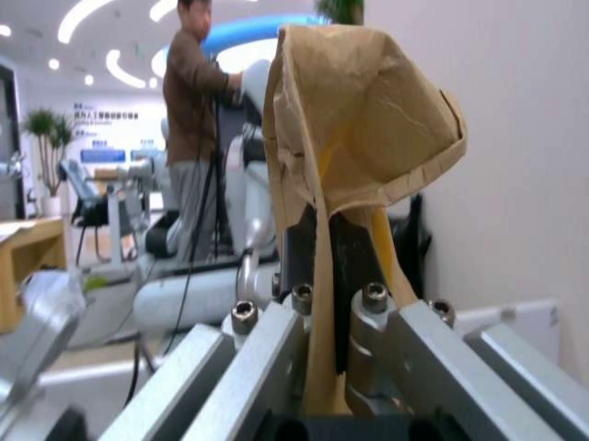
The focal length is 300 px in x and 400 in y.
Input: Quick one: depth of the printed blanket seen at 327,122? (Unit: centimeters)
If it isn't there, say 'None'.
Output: None
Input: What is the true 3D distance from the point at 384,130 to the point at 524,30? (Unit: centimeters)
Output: 103
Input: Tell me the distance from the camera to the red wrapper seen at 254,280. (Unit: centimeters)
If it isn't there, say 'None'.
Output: None
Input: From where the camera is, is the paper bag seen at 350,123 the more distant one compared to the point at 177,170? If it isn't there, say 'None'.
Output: No.
